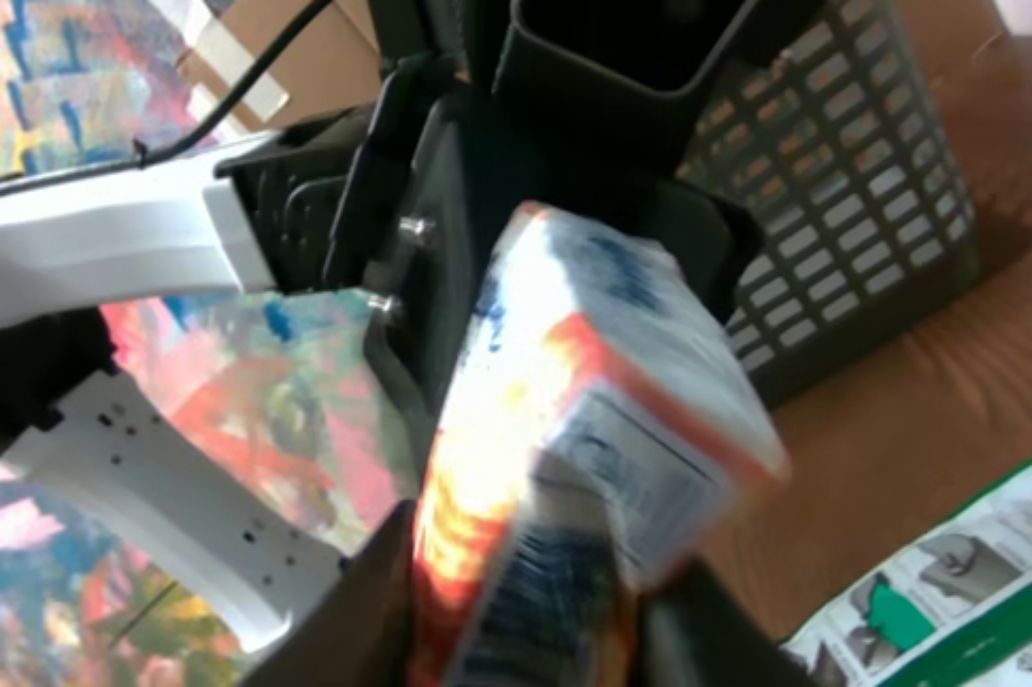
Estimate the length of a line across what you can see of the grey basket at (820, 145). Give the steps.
True size ≈ 15.8 cm
Edges: (715, 191), (935, 111)
Apparent size = √((935 − 715)² + (191 − 111)²) = 234 px
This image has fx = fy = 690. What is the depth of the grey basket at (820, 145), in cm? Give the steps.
Distance = focal length × true size / apparent size = 690 × 15.8 / 234 = 46.6 cm
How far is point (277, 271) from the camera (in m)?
0.265
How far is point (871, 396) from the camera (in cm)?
50.1
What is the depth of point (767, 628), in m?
0.409
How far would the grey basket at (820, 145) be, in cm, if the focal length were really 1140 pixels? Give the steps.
Distance = focal length × true size / apparent size = 1140 × 15.8 / 234 = 77.0 cm
